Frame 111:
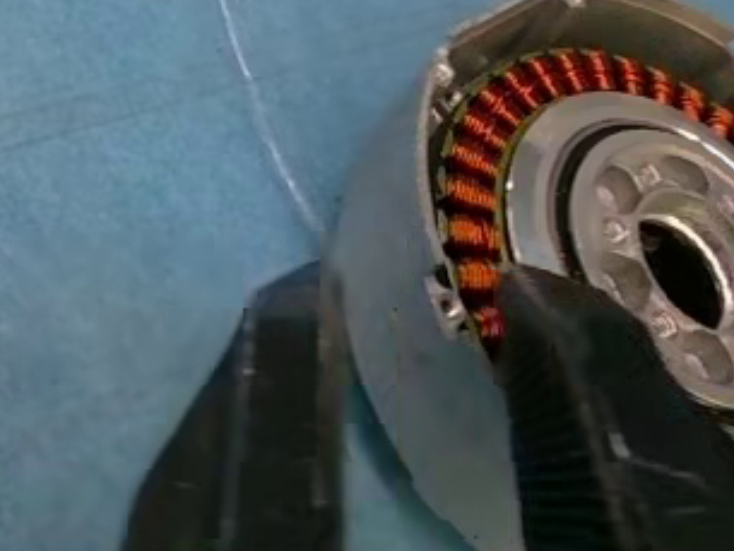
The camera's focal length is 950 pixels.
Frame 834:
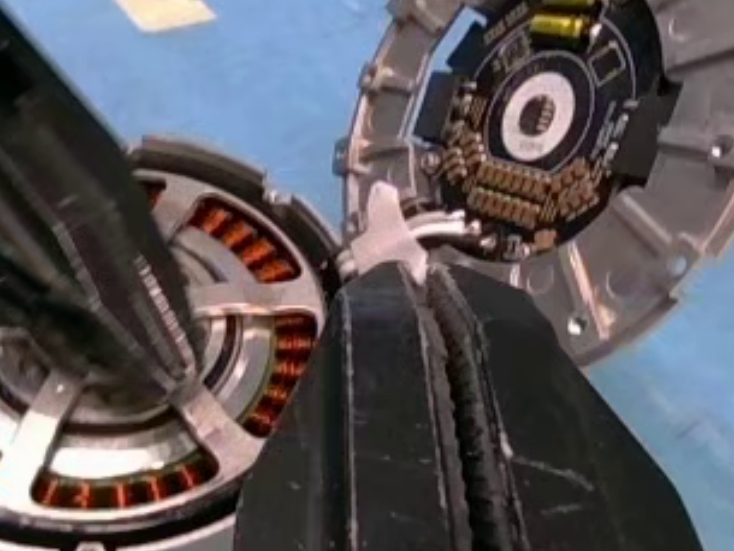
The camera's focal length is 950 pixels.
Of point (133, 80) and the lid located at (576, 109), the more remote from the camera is point (133, 80).
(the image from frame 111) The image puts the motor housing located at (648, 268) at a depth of 12.8cm.
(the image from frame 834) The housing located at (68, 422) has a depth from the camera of 16.1cm.
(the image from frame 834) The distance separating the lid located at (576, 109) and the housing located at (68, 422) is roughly 9.9cm.
